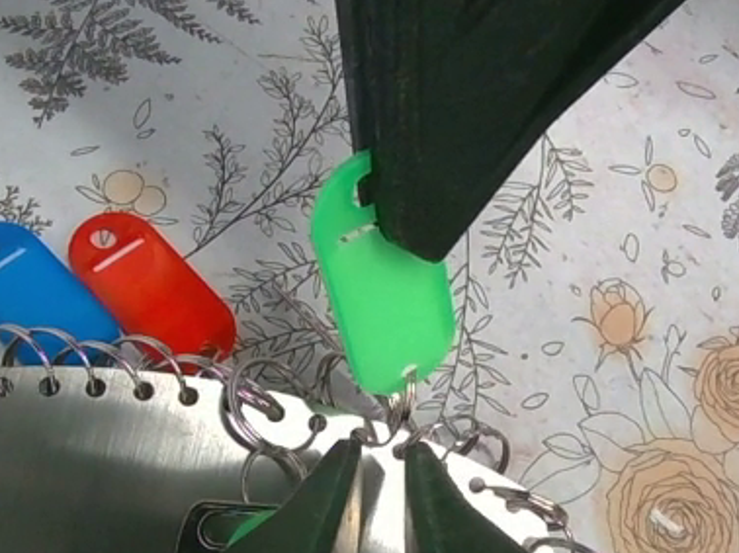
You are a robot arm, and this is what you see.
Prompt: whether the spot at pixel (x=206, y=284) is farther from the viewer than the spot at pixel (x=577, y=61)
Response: Yes

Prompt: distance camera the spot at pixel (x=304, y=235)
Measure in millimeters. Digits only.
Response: 201

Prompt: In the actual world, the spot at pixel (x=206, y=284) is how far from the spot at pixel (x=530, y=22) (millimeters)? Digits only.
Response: 107

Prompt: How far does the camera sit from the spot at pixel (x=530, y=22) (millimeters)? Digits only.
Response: 109

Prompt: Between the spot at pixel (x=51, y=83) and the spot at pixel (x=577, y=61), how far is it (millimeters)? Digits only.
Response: 147

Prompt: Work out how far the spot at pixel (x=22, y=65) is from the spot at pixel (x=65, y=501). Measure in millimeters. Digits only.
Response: 117

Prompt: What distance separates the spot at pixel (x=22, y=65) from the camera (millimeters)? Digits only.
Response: 208

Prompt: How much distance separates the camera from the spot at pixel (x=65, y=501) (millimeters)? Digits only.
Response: 156

